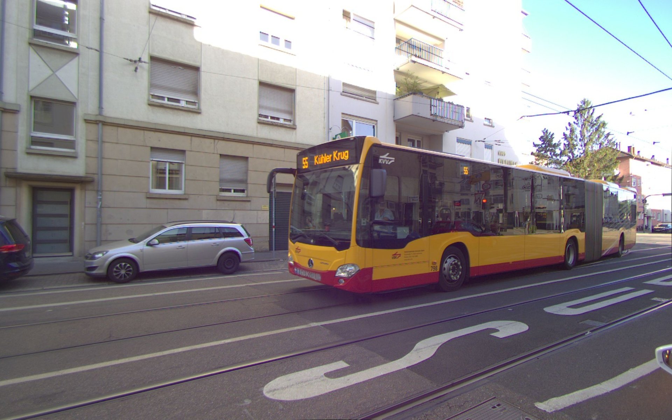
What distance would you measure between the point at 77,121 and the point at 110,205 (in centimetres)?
280

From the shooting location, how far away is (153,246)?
30.1 ft

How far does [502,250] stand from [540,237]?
2073 mm

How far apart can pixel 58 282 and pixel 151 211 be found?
15.0ft

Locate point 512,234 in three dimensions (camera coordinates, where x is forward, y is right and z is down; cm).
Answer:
(865, 438, 53)

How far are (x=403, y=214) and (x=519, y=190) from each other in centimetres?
822

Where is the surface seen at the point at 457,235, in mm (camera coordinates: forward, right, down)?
(7277, 2509, 473)

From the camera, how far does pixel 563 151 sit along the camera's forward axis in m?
54.3

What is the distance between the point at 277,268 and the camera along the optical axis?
10865 millimetres

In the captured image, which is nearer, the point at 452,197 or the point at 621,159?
the point at 452,197

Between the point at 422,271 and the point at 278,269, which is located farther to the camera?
the point at 278,269

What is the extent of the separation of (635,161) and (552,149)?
1697cm

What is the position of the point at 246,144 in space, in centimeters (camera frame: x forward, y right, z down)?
(1454, -387, -278)

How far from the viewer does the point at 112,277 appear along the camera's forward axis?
8710mm

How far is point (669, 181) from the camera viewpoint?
70.5 meters

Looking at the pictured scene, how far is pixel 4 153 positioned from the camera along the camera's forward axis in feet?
34.2

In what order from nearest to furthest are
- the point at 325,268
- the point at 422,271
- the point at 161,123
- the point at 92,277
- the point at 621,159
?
the point at 422,271 → the point at 325,268 → the point at 92,277 → the point at 161,123 → the point at 621,159

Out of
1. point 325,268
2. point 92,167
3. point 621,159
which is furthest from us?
point 621,159

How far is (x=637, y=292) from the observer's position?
684 cm

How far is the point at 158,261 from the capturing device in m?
9.24

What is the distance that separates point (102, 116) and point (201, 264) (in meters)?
6.01

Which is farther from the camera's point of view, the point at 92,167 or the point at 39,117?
the point at 39,117

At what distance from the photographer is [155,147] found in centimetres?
1284
